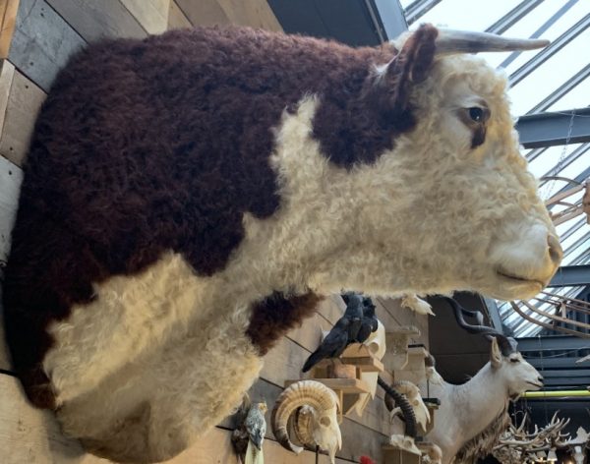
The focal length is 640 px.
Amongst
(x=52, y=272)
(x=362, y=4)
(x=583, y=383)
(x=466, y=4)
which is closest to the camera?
(x=52, y=272)

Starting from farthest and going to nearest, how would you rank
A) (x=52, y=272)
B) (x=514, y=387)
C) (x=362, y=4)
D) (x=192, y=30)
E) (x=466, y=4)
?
(x=514, y=387), (x=466, y=4), (x=362, y=4), (x=192, y=30), (x=52, y=272)

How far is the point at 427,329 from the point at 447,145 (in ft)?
15.6

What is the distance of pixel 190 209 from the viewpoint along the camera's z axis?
844 mm

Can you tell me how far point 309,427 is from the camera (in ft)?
5.93

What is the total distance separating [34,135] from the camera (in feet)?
2.79

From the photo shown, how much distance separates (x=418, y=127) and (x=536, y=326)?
32.3 feet

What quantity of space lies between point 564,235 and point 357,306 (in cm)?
548

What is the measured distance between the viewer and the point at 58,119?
85 cm

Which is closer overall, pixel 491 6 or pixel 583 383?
pixel 491 6

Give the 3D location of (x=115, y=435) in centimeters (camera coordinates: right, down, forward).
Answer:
(-26, 29, 91)

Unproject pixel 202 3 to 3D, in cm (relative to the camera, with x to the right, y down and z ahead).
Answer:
(-22, -54, 150)

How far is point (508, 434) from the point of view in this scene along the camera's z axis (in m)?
7.93

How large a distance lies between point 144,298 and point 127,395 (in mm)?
164

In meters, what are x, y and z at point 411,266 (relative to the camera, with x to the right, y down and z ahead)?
(0.16, 0.05, 0.90)

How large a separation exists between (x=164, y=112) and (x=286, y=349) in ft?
4.12

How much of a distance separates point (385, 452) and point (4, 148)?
2890mm

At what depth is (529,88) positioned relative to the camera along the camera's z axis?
14.4ft

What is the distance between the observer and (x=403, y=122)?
34.5 inches

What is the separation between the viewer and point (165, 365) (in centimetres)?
91

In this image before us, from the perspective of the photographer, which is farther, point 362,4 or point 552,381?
point 552,381

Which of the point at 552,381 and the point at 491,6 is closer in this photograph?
the point at 491,6

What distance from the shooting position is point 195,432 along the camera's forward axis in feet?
3.01
